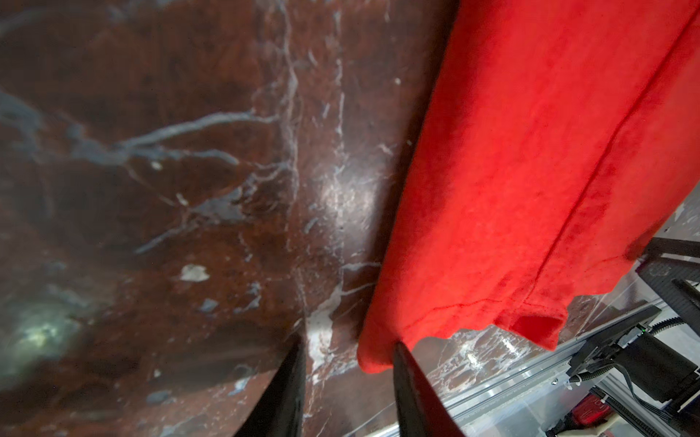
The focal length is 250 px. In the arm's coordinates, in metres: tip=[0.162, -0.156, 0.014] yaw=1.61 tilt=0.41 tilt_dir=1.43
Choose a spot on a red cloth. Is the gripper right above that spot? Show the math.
Red cloth: pixel (555, 164)
Where the gripper would land: (338, 337)
Gap right in the picture ≈ 0.082 m
Gap up in the picture ≈ 0.061 m
Picture right, in the arm's axes = (cos(yaw), sin(yaw)) = (cos(1.61), sin(1.61)) = (-0.039, 0.999)
Picture up, in the arm's axes = (-sin(yaw), cos(yaw)) = (-0.999, -0.039)
Move = gap right · picture right + gap up · picture up = 0.082 · (-0.039, 0.999) + 0.061 · (-0.999, -0.039) = (-0.064, 0.080) m
New position = tip + move = (0.162, -0.156) + (-0.064, 0.080) = (0.098, -0.076) m
Length of the move = √((-0.064)² + 0.080²) = 0.102 m
Lined up (within 0.02 m)? 0.102 ≥ 0.02, so no
